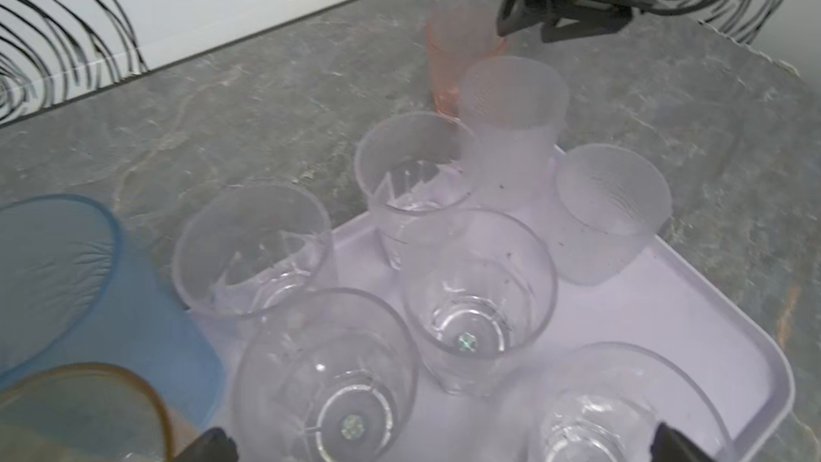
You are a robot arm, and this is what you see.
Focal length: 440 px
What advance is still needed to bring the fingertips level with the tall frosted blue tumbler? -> Roughly 4 inches.
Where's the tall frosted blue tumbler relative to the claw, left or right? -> Left.
